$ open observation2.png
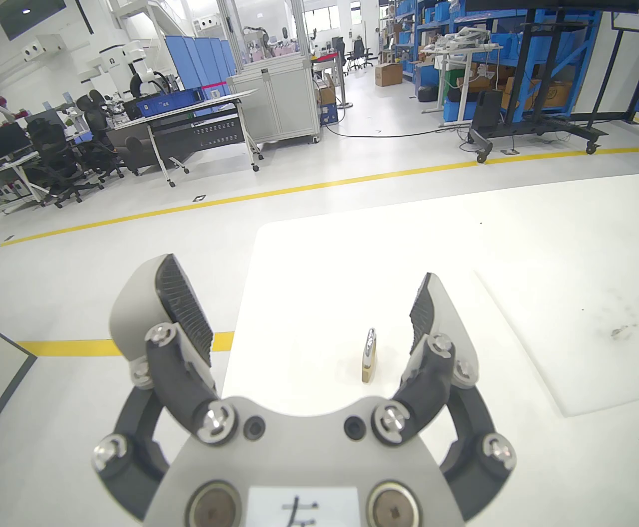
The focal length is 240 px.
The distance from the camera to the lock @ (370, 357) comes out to 0.24 metres.
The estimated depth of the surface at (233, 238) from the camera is 1.67 metres.
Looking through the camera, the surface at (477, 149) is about 2.00 metres away.
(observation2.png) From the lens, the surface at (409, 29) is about 4.39 metres away.
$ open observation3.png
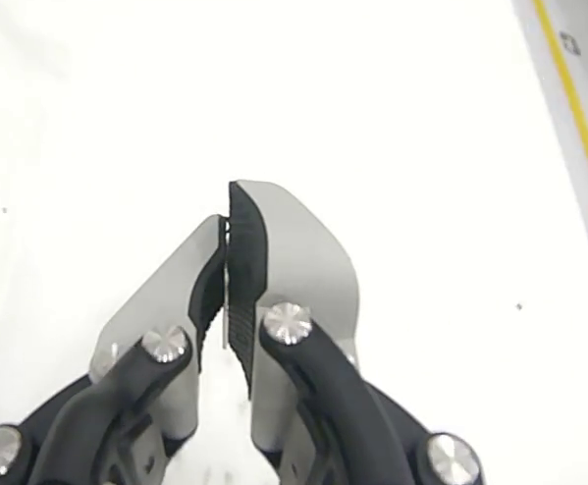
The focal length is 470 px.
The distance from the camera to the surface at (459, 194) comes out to 0.32 metres.
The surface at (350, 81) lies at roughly 0.31 metres from the camera.
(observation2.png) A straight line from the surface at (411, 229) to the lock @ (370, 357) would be 0.27 metres long.
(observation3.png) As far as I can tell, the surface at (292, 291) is 0.10 metres from the camera.
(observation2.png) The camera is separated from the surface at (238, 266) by 1.46 metres.
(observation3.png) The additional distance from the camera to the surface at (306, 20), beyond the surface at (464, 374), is 0.04 metres.
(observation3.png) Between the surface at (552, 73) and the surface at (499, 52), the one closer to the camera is the surface at (499, 52).
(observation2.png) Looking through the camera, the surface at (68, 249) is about 2.01 metres away.
